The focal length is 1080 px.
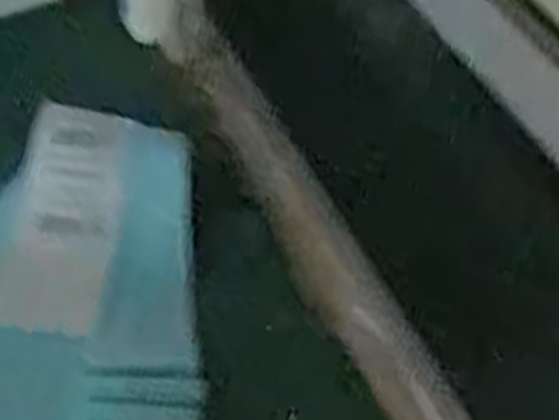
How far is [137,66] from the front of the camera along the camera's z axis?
3.340 ft

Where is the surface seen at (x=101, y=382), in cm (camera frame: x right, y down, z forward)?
(-12.2, 11.8, 73.9)

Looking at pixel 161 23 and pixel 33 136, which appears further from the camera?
pixel 161 23

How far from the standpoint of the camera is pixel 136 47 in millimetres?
1010

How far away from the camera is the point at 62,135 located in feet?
2.806

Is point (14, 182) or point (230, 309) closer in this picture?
point (14, 182)

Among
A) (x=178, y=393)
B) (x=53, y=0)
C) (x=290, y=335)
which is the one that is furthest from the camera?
(x=53, y=0)

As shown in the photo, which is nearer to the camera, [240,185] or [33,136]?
[33,136]

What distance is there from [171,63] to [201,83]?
42 millimetres

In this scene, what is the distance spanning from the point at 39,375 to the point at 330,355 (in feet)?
0.775

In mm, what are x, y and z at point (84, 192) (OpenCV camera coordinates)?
(-152, -14, 846)

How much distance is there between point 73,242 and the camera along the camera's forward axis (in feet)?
2.714

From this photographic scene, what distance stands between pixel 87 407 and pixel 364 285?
0.243 m

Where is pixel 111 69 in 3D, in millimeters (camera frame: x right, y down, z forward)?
(-160, -134, 1042)

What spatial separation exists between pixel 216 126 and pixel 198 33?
8.1 cm

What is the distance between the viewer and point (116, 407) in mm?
722

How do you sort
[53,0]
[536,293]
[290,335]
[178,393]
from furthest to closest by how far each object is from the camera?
[53,0], [290,335], [536,293], [178,393]

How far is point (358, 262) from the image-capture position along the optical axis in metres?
0.851

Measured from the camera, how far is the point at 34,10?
1.102 meters

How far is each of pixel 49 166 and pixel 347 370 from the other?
11.11 inches

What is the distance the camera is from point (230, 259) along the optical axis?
96.8 cm

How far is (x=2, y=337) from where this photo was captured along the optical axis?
783mm

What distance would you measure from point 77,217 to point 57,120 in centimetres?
8.2
